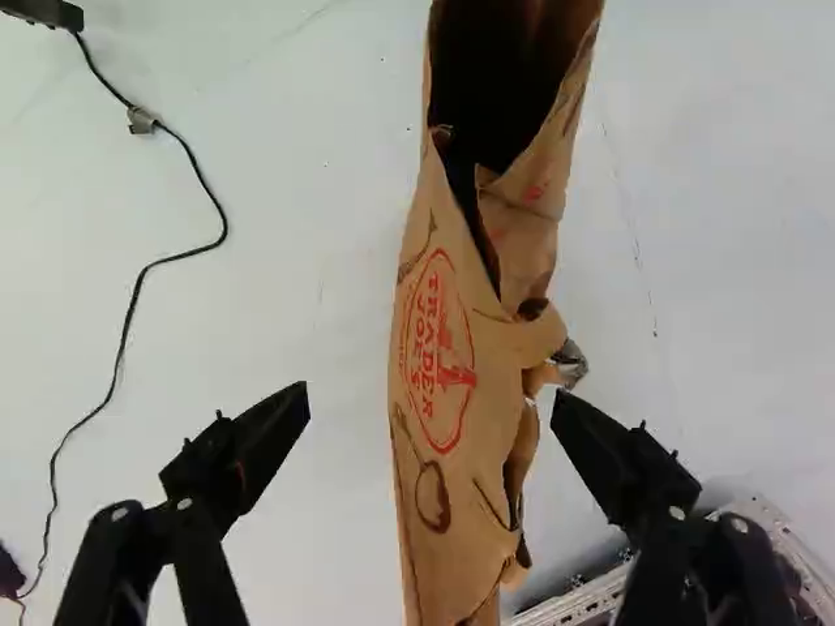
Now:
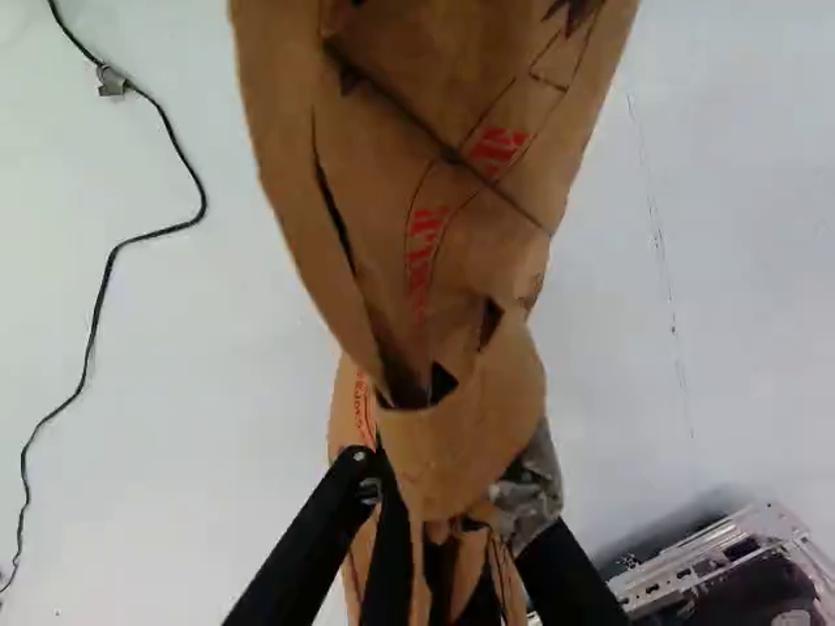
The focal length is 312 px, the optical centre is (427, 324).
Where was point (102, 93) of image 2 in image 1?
[132, 131]
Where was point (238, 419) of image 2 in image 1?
hidden
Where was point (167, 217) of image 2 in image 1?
[192, 240]
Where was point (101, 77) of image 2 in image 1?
[131, 117]
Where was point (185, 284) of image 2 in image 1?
[208, 300]
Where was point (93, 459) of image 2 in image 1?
[120, 463]
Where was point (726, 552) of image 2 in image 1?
hidden
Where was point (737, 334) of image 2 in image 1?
[715, 337]
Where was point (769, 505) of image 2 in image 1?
[753, 498]
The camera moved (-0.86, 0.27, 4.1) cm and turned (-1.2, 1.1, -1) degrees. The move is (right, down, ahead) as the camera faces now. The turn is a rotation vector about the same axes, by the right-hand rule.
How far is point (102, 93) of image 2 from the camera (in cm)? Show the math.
Match in image 1: (132, 131)
Lens distortion: too large to triangulate
Estimated depth: about 38.5 cm
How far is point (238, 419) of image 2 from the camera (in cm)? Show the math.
Match in image 1: hidden, so can't triangulate
Estimated depth: about 51.5 cm
